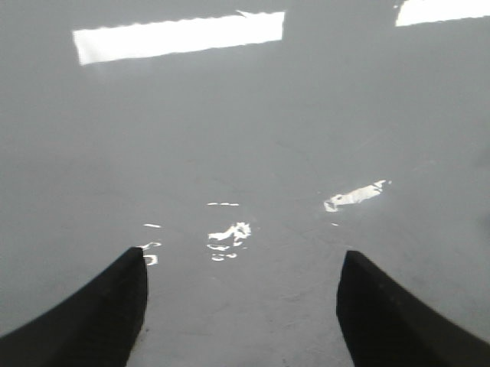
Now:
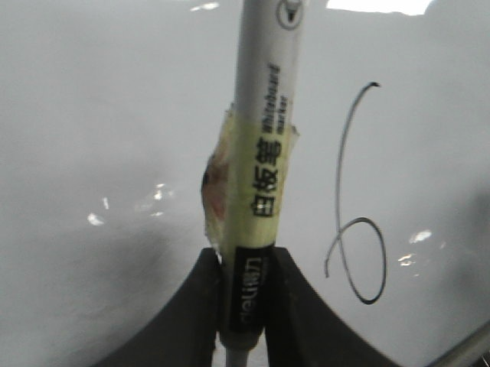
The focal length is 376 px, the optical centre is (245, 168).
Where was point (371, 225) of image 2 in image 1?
out of view
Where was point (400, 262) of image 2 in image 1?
out of view
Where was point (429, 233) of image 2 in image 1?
out of view
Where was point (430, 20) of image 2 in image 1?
out of view
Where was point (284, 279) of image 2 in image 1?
on the gripper
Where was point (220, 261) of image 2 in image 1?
on the gripper
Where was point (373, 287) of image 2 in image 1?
out of view
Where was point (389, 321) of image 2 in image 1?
out of view
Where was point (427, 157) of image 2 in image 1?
out of view
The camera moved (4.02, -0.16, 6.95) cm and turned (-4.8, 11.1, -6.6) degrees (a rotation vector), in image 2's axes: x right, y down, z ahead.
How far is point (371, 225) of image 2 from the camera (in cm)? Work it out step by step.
In image 1: out of view, so can't triangulate
Estimated depth ≈ 24.7 cm
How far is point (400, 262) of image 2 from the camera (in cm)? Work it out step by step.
In image 1: out of view, so can't triangulate
Estimated depth ≈ 26.2 cm
